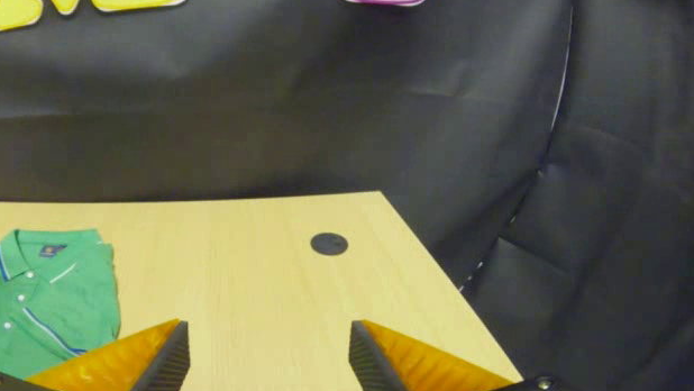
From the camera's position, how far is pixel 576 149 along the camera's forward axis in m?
0.633

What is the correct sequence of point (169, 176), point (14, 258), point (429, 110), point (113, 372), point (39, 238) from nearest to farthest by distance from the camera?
point (113, 372), point (14, 258), point (39, 238), point (169, 176), point (429, 110)

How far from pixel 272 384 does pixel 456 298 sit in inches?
9.93

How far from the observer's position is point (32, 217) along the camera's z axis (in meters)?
0.429

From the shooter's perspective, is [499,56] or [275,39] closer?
[275,39]

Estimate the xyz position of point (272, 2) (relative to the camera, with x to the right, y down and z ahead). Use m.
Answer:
(-0.094, -0.311, 0.438)

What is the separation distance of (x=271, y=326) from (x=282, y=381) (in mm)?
78

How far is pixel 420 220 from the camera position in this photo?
730 millimetres

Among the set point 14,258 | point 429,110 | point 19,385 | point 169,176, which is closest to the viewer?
point 19,385

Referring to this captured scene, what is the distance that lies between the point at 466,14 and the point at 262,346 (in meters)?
0.639

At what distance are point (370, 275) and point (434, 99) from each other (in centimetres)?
35.4

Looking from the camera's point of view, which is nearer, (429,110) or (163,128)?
(163,128)

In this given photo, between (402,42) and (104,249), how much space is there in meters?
0.576

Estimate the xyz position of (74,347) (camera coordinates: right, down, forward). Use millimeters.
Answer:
(-276, 199, 271)

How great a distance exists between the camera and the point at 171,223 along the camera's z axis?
0.497 metres

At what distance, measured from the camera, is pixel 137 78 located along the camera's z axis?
43.2cm

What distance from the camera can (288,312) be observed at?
0.387 m

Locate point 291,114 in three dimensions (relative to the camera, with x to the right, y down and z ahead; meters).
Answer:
(-0.084, -0.144, 0.544)

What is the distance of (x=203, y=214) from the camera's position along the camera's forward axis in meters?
0.532

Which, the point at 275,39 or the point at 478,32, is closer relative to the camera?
the point at 275,39

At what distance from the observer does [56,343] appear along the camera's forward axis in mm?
264

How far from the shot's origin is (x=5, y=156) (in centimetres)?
40.4

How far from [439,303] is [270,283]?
0.213 m
